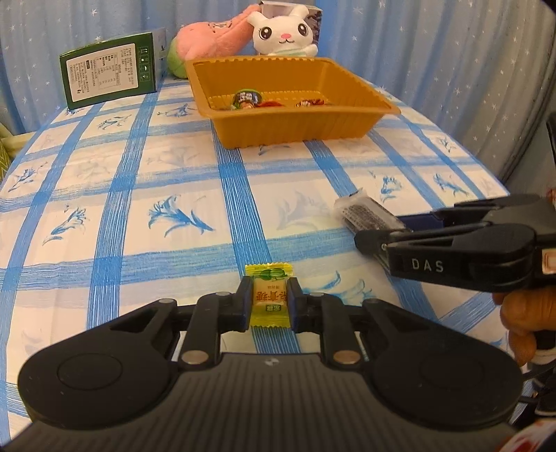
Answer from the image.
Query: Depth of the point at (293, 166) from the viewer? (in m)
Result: 0.291 meters
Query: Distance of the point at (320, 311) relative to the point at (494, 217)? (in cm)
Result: 13.7 centimeters
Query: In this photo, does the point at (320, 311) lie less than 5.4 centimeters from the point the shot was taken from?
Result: no
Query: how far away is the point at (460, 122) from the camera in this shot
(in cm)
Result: 85.0 centimeters
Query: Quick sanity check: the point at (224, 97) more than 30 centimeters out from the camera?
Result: yes
